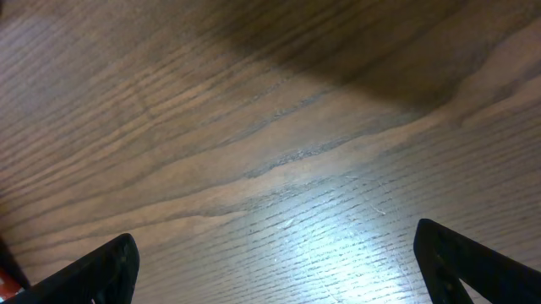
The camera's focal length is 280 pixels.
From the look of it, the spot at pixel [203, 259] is 20.0cm from the camera.
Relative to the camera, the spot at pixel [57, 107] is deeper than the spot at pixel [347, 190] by 3.0cm.
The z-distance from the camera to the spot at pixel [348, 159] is 16.3cm.
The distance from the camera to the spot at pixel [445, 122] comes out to 14.9cm.
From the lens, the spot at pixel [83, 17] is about 17.8cm away.
